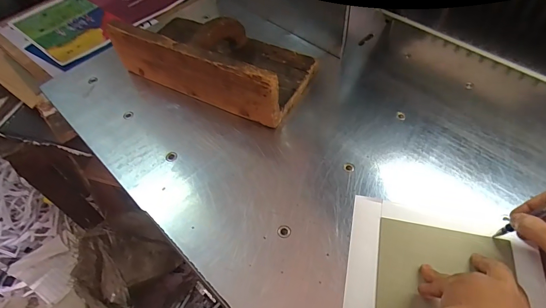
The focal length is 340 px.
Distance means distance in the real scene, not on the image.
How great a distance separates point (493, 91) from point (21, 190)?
1.462 m

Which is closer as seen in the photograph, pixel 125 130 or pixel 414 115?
pixel 125 130

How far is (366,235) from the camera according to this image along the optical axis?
0.426 m

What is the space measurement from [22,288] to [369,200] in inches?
50.09

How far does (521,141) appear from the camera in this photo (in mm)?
492

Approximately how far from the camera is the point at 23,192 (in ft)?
3.841

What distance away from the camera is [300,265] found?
412 millimetres

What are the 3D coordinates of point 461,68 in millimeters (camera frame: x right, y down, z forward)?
(427, -194, 763)

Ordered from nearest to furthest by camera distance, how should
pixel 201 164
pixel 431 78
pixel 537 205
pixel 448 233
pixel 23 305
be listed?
pixel 537 205 < pixel 448 233 < pixel 201 164 < pixel 431 78 < pixel 23 305

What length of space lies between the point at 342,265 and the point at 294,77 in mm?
306

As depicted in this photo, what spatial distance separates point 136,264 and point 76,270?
0.136m

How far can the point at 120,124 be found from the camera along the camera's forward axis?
54.0 centimetres

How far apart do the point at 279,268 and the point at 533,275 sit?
292 millimetres

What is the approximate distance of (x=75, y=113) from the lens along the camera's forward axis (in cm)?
54.3

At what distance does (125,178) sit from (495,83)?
0.766 metres

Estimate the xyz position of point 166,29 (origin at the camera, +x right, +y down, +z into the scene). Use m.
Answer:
(-0.197, -0.229, 0.622)

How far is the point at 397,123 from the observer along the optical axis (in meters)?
0.527

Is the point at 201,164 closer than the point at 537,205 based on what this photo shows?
No

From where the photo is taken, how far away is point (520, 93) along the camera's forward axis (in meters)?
0.713

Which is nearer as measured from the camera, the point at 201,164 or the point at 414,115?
the point at 201,164

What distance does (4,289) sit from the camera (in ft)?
3.757

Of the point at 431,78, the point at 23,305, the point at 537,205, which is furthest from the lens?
the point at 23,305

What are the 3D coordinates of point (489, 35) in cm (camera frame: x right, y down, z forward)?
(45.7, -24.9, 71.1)
